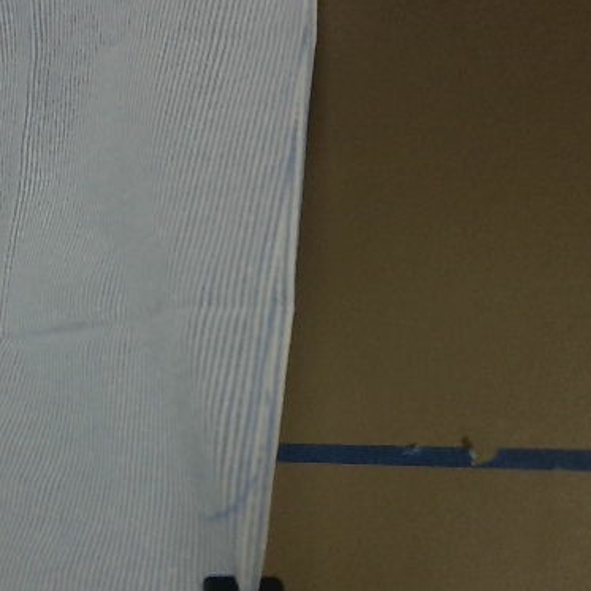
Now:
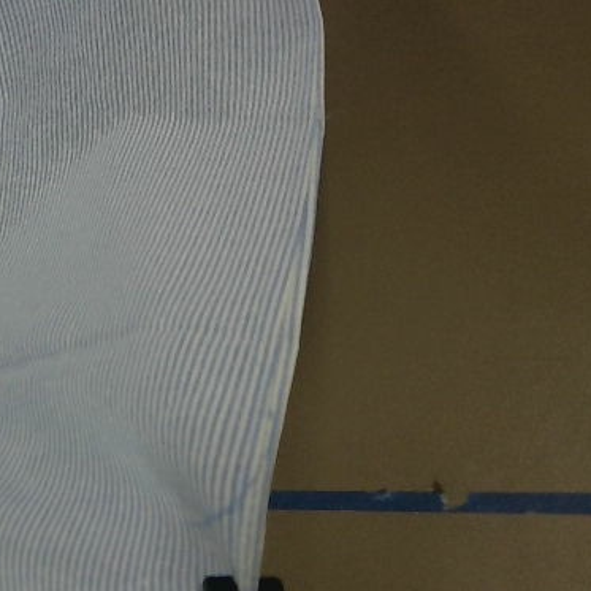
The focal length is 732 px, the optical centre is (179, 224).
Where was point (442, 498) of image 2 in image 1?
[471, 453]
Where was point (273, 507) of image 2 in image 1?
[300, 463]
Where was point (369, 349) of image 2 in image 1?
[403, 304]
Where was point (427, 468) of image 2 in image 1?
[456, 424]
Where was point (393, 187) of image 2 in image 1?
[432, 142]
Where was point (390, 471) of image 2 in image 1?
[419, 427]
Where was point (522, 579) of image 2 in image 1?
[548, 537]
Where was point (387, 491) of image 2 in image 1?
[415, 448]
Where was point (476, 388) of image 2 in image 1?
[507, 344]
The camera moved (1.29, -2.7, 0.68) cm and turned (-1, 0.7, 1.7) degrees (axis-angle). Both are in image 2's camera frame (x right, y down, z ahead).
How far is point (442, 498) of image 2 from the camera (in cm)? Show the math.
Same point in image 1: (471, 453)
Lens distortion: small
Corrected for the turn = (471, 453) rotated by (1, -0.7, -1.7) degrees = (466, 429)
Disparity in y = 429 - 498 = -69 px
Pixels from centre = 429 - 224 = 205 px
Depth = (focal length * move down - pixels from centre * move ahead) / disparity = (732 * (-2.7) - 205 * 0.68) / (-69) = (-1976.4 - 139.4) / (-69) = -2115.8 / (-69) = 30.7 cm
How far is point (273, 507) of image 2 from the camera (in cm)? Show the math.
Same point in image 1: (300, 463)
Lens distortion: small
Corrected for the turn = (300, 463) rotated by (1, -0.7, -1.7) degrees = (297, 445)
Disparity in y = 445 - 507 = -62 px
Pixels from centre = 445 - 224 = 221 px
Depth = (focal length * move down - pixels from centre * move ahead) / disparity = (732 * (-2.7) - 221 * 0.68) / (-62) = (-1976.4 - 150.28) / (-62) = -2126.68 / (-62) = 34.3 cm
